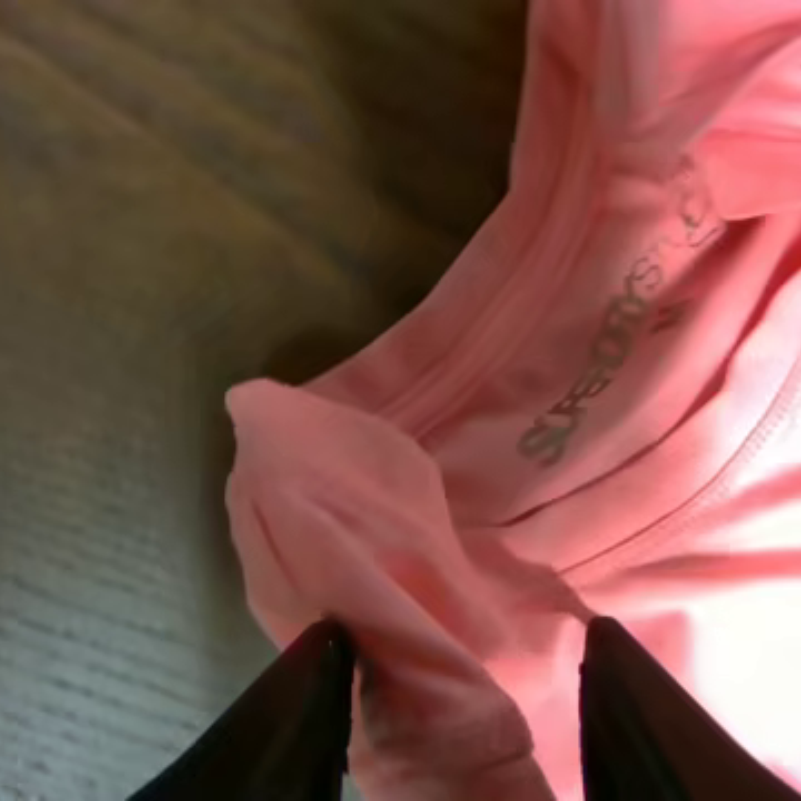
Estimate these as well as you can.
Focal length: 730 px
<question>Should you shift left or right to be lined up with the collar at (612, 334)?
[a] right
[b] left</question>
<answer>[a] right</answer>
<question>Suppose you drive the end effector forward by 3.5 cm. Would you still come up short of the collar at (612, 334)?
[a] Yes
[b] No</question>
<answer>[a] Yes</answer>
